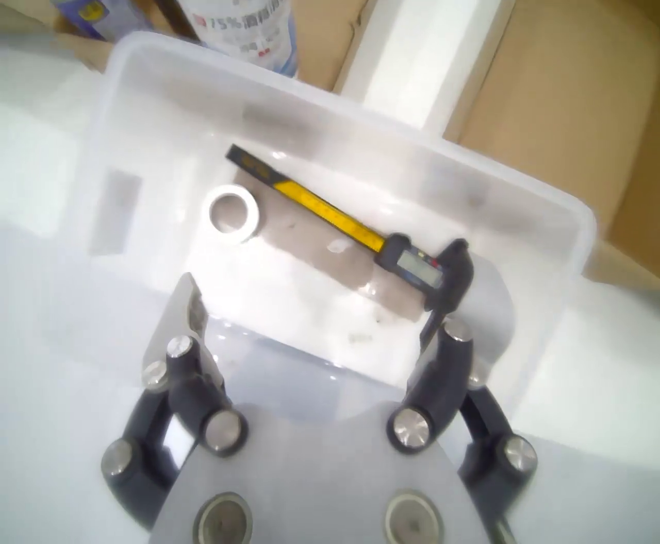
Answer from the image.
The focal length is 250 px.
Q1. How far does the camera sit from the surface at (460,245)?
A1. 225mm

Q2. If I'm looking through this camera, how far away is the caliper located at (331,216)?
A2. 222mm

Q3. Quick sanity check: the surface at (422,230) more than 310mm out from the camera?
A3. no

Q4. What's the distance to the surface at (207,204) from the camera position?
A4. 214mm

Q5. Please report the distance between the lens and the surface at (74,393).
A5. 252mm

